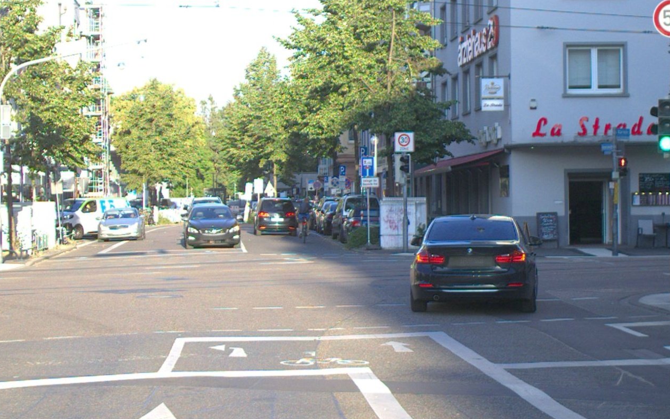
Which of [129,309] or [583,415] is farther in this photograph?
[129,309]

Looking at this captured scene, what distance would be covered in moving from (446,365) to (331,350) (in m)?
1.86

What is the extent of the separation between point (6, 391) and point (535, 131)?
43.0 m

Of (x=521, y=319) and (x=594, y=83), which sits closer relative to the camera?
(x=521, y=319)

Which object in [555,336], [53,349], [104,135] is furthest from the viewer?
[104,135]

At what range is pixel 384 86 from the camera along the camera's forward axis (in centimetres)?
6098

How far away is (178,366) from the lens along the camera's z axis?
1689 centimetres

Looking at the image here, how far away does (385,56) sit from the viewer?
60418mm

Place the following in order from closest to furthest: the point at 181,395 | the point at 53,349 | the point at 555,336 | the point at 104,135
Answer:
1. the point at 181,395
2. the point at 53,349
3. the point at 555,336
4. the point at 104,135

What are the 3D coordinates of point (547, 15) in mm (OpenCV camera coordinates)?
(6607, -6006, 56899)

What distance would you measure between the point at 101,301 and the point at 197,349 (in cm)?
806

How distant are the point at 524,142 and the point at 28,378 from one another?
138 feet

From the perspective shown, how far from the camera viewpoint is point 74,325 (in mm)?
22608

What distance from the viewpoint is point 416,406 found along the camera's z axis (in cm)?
1413

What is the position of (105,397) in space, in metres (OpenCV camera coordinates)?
(-1.83, 1.49, 14.42)

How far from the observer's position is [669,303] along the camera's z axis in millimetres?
27051

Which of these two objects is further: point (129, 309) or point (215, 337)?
point (129, 309)

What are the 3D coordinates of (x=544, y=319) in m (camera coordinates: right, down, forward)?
(2.74, 1.43, 23.81)

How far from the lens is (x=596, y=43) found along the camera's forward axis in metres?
57.5

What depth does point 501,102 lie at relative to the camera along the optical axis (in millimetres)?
57088

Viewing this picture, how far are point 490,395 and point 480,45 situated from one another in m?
53.0

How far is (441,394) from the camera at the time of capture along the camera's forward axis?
14943mm

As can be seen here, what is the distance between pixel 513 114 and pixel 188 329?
39.2m
